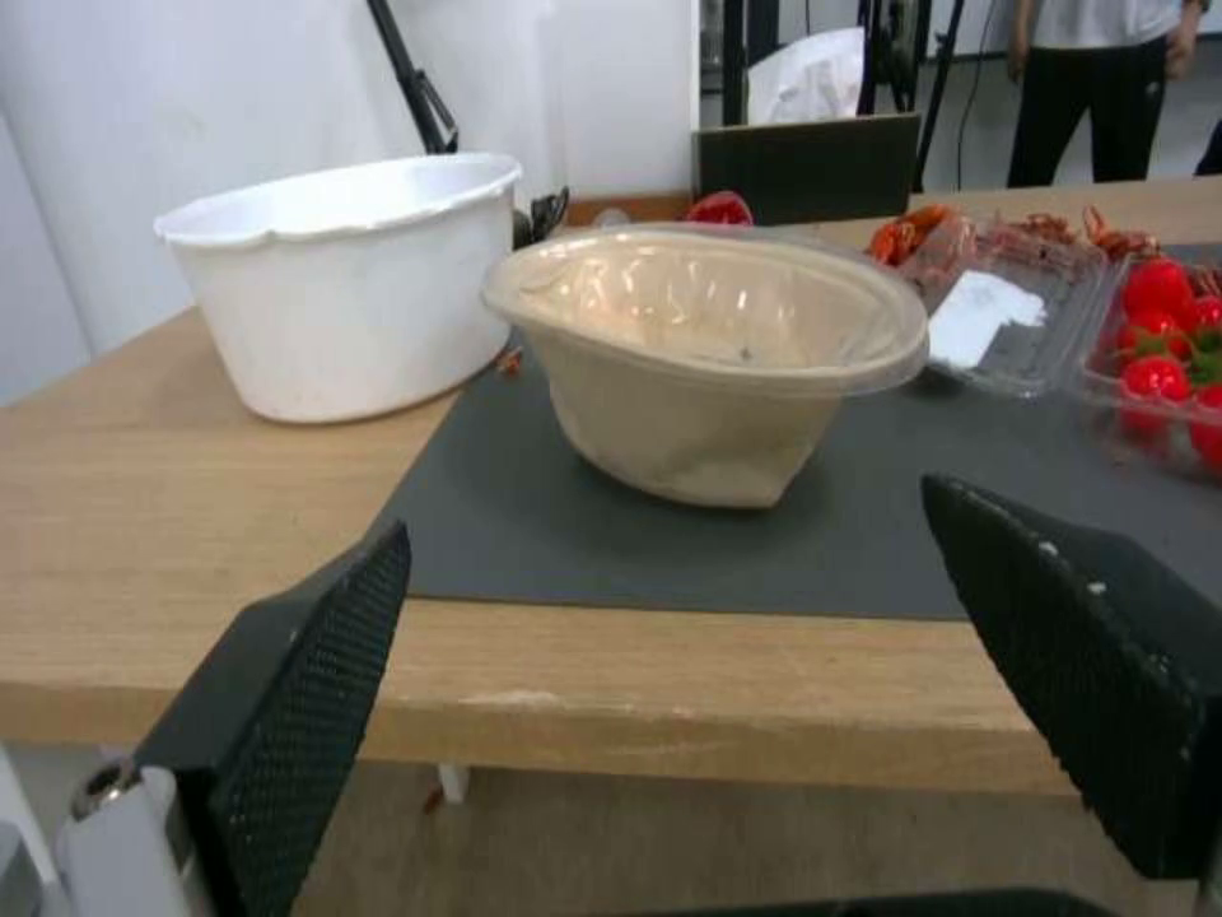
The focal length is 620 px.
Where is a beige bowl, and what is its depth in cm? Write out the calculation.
Location: (727, 392)
Edge pixels: (539, 356), (908, 377)
Apparent size = √((908 - 539)² + (377 - 356)²) = 370 px
True size ≈ 14.4 cm
Distance = focal length × true size / apparent size = 620 × 14.4 / 370 = 24.1 cm
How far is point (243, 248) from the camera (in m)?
0.320
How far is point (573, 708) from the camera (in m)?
0.203
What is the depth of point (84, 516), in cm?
32.1
